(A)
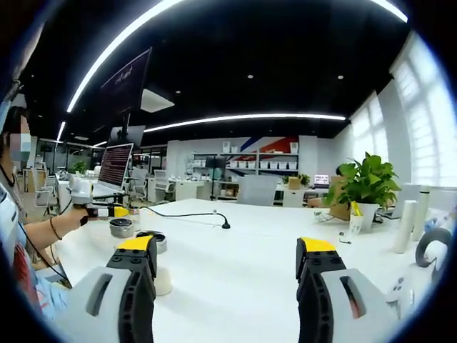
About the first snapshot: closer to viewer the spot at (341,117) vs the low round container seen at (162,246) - The low round container seen at (162,246).
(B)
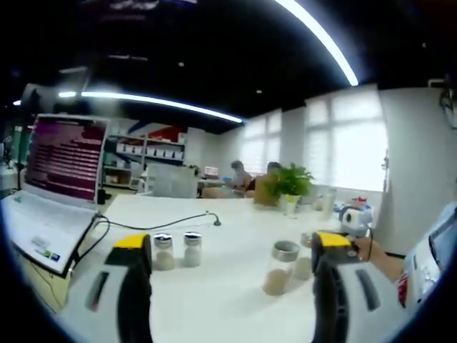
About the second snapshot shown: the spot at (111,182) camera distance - 3.76 m.
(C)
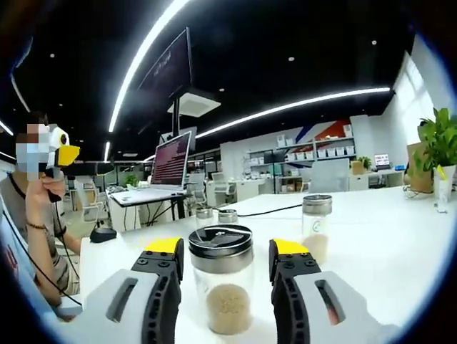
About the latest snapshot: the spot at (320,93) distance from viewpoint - 2.87 m.
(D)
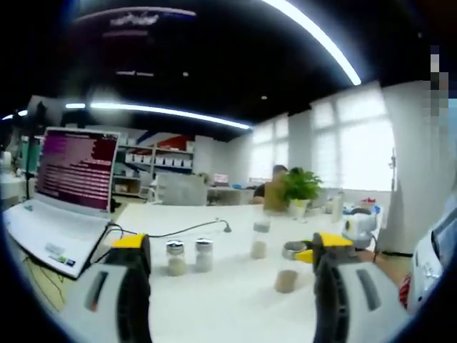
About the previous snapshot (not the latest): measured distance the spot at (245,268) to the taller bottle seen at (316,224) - 0.16 m.
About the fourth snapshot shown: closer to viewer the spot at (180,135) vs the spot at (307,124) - The spot at (307,124).
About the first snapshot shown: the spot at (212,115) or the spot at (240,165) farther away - The spot at (240,165).
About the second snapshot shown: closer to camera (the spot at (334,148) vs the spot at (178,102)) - The spot at (334,148).
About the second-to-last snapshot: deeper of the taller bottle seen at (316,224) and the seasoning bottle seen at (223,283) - The taller bottle.
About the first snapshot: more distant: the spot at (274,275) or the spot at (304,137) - The spot at (304,137).
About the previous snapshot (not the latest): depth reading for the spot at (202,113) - 3.54 m.
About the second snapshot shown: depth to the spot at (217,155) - 5.88 m.
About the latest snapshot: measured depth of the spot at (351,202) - 1.77 m.
